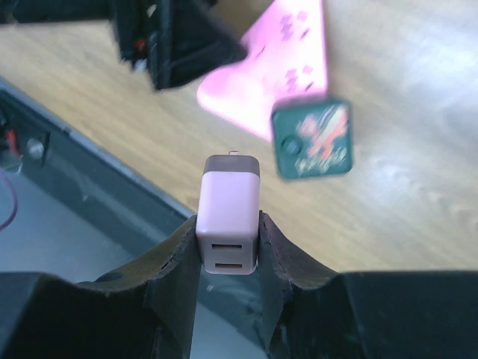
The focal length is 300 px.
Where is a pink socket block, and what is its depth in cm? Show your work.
Location: (284, 67)
Endpoints: (231, 122), (322, 21)
Size in the image = sqrt((322 - 231)^2 + (122 - 21)^2) = 136 px
Actual size ≈ 11.1 cm
Distance = focal length * actual size / size in the image = 300 * 11.1 / 136 = 24.5 cm
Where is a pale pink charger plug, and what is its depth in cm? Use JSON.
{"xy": [228, 211], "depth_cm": 12.1}
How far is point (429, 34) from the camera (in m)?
0.233
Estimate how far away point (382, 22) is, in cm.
24.1
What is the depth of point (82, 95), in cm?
38.7
